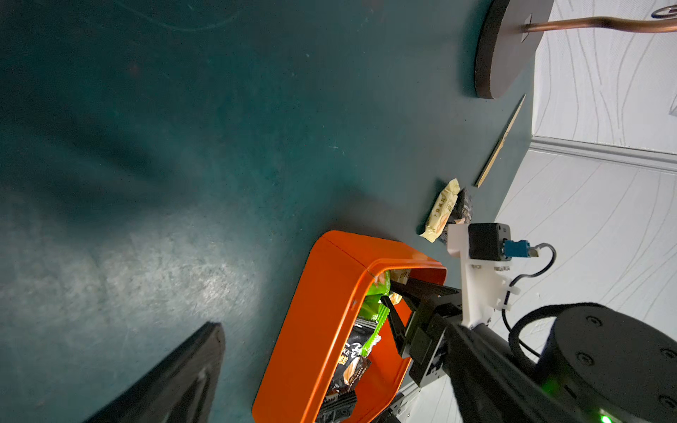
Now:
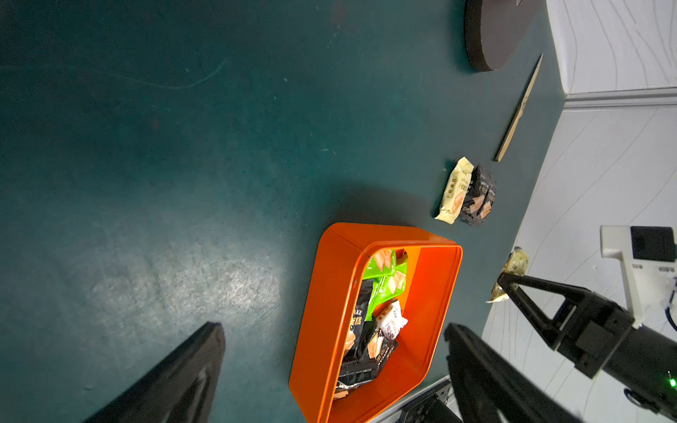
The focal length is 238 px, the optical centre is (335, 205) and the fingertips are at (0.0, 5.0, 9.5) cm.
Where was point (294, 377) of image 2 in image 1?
[259, 401]
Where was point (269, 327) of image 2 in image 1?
[241, 345]
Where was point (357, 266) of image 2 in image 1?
[359, 285]
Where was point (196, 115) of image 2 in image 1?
[194, 71]
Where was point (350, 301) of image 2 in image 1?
[346, 323]
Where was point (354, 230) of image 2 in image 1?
[355, 243]
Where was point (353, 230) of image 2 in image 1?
[353, 242]
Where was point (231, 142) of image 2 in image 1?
[232, 117]
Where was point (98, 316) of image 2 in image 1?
[2, 333]
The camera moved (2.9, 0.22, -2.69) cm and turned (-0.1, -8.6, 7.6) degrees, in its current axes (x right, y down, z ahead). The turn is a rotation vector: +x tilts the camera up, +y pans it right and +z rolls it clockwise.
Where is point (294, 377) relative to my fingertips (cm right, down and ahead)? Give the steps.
Match in image 1: (259, 401)
Lens distortion: small
With the camera's turn undone = (259, 401) rotated by (0.1, 8.6, -7.6) degrees = (322, 401)
Disparity in x = 322 − 294 = 28 px
Pixels from centre = 322 − 335 = -13 px
Depth = (focal length × move right − pixels from centre × move ahead) / disparity = (238 × 2.9 − (-13) × (-2.69)) / 28 = (690.2 − 34.97) / 28 = 655.23 / 28 = 23.4 cm
Right of the camera ≈ -4.0 cm
Down from the camera ≈ 15.9 cm
Offset = (right, down, depth) − fingertips = (-4.0, 15.9, 23.4) − (0.0, 5.0, 9.5) = (-4.0, 10.9, 13.9) cm
If I closed now, would that point be between the fingertips? no
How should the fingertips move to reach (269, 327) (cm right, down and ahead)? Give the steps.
Match in image 1: (241, 345)
Lens distortion: small
With the camera's turn undone = (241, 345) rotated by (0.1, 8.6, -7.6) degrees = (298, 347)
Disparity in x = 298 − 269 = 29 px
Pixels from centre = 298 − 335 = -37 px
Depth = (focal length × move right − pixels from centre × move ahead) / disparity = (238 × 2.9 − (-37) × (-2.69)) / 29 = (690.2 − 99.53) / 29 = 590.67 / 29 = 20.4 cm
Right of the camera ≈ -5.6 cm
Down from the camera ≈ 9.8 cm
Offset = (right, down, depth) − fingertips = (-5.6, 9.8, 20.4) − (0.0, 5.0, 9.5) = (-5.6, 4.8, 10.9) cm
If I closed now, would that point be between the fingertips? no
